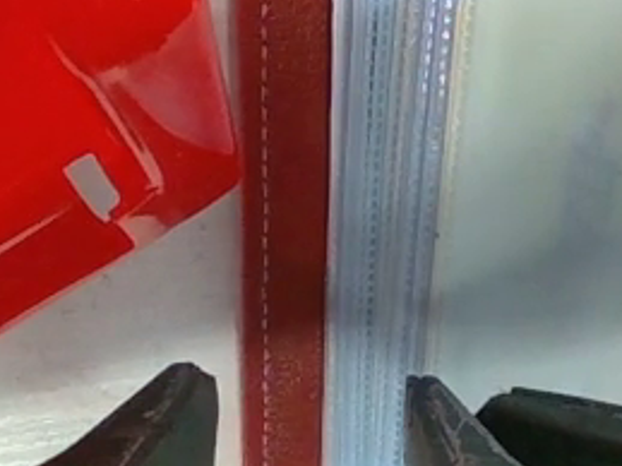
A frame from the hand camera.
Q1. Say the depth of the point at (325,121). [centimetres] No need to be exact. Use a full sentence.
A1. In this image, the depth of the point at (325,121) is roughly 16 centimetres.

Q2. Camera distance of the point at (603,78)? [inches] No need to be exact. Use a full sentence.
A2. Seen from the camera, the point at (603,78) lies at a depth of 6 inches.

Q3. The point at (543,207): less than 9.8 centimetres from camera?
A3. No

